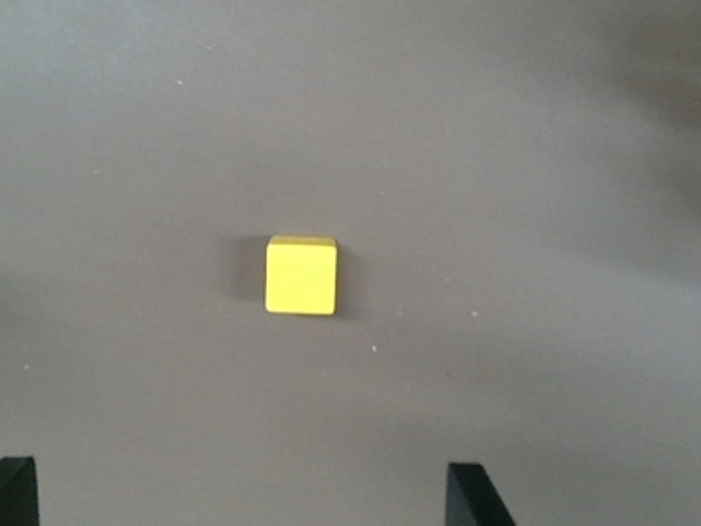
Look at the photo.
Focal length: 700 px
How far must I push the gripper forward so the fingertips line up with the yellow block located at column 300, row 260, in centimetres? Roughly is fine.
Approximately 34 centimetres.
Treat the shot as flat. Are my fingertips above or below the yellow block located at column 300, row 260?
The fingertips appear below the yellow block located at column 300, row 260 in the shot.
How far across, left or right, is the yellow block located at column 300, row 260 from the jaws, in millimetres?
I'd say 18 millimetres right.
